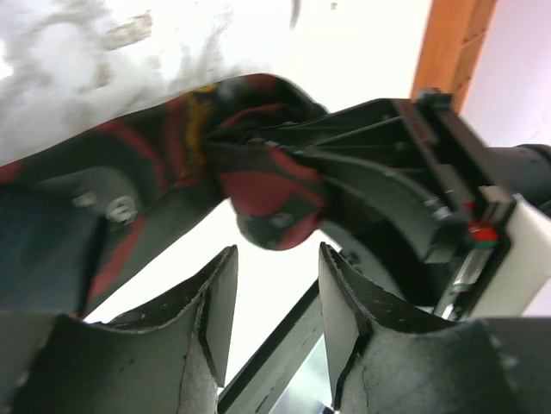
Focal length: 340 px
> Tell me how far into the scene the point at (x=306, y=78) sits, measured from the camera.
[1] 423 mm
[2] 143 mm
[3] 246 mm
[3]
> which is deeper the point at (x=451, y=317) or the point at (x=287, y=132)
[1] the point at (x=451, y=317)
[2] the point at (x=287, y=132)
[2]
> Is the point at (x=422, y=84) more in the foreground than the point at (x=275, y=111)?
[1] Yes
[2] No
[2]
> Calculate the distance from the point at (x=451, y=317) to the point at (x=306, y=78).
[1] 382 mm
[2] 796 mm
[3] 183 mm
[3]
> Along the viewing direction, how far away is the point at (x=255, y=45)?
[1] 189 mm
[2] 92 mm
[1]
